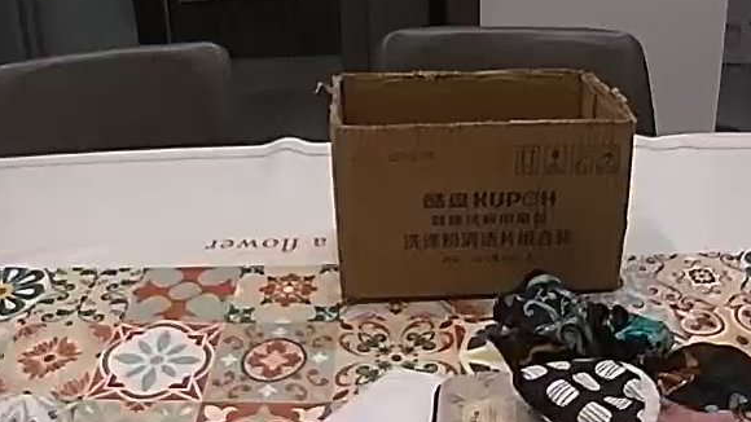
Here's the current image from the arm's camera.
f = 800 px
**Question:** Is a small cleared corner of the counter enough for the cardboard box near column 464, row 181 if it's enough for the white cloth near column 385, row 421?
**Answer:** No.

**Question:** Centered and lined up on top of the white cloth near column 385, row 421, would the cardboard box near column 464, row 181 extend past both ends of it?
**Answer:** Yes.

